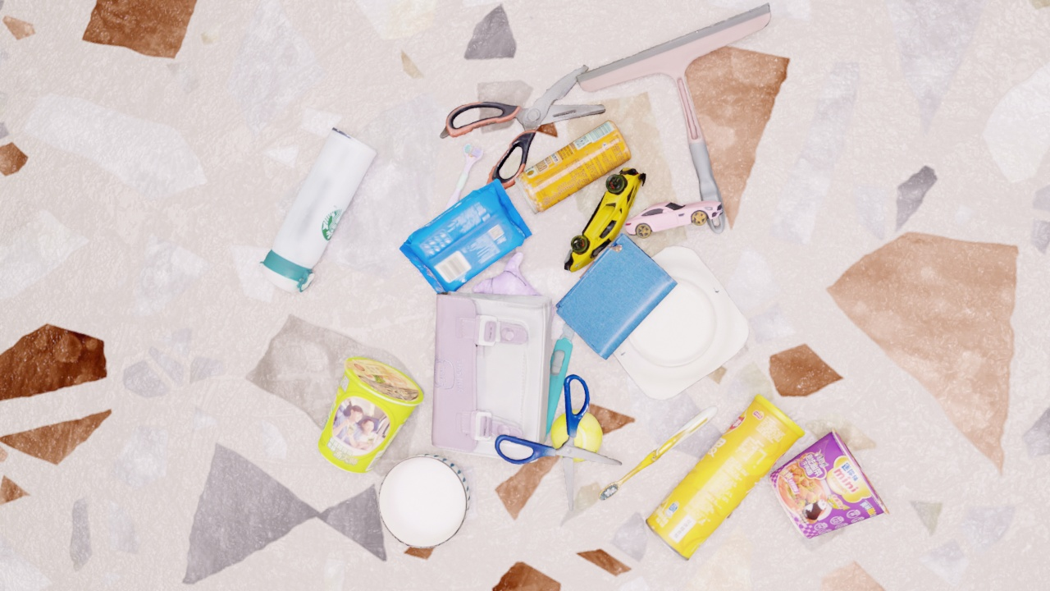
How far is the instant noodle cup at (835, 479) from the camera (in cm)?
88.5
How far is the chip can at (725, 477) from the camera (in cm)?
91.7
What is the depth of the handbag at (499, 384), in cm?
93.3
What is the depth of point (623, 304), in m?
0.920
